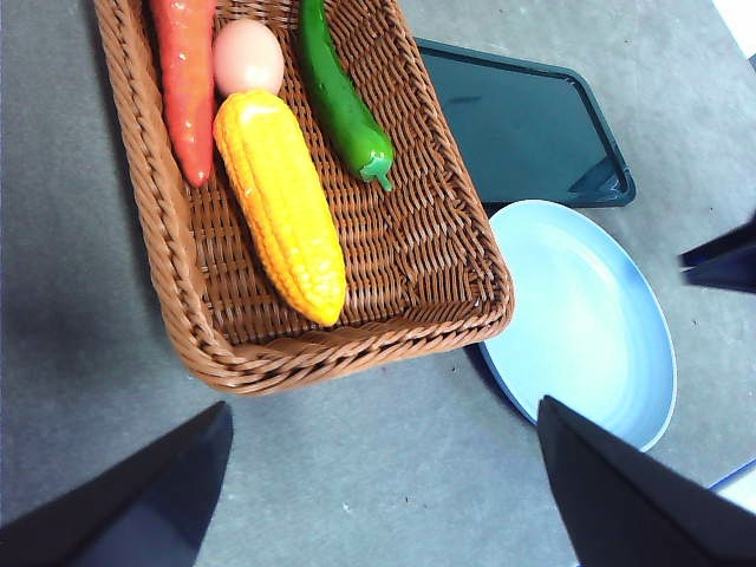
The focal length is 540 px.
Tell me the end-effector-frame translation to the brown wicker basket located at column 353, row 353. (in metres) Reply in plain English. Measured from the fingertips in gripper coordinates, the brown wicker basket located at column 353, row 353 lies 0.016 metres to the left, 0.046 metres down and 0.116 metres forward.
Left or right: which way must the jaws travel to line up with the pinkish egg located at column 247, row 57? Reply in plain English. Horizontally, the pinkish egg located at column 247, row 57 is offset from the gripper to the left.
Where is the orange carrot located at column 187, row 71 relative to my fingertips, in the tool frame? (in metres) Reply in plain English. In the tool frame, the offset from the fingertips to the orange carrot located at column 187, row 71 is 0.111 metres to the left, 0.077 metres up and 0.214 metres forward.
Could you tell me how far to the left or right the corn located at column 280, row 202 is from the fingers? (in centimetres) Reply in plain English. Relative to the jaws, the side-to-side position of the corn located at column 280, row 202 is 5.7 centimetres to the left.
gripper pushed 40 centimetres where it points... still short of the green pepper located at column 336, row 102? No.
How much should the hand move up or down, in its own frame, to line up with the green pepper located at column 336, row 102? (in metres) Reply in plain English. The TCP, moving up or down in the tool frame to center on the green pepper located at column 336, row 102, needs to go 0.059 metres up.
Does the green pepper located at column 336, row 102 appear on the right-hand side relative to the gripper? No.
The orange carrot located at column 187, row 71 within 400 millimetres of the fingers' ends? Yes.
